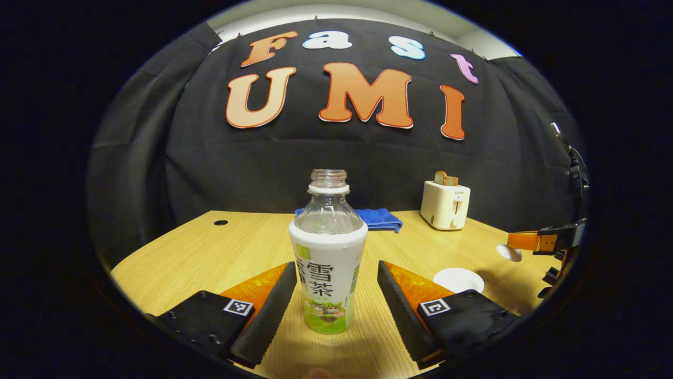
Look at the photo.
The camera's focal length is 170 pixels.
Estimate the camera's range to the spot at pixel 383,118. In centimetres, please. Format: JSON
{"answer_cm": 53.8}
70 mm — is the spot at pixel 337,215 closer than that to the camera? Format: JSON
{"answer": false}
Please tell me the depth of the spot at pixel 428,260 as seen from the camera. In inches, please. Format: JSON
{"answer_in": 10.4}
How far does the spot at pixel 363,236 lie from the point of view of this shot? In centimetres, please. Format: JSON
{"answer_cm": 11.2}
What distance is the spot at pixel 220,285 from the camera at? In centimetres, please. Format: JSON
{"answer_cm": 18.1}
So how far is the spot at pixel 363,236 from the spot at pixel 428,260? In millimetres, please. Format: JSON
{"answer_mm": 247}
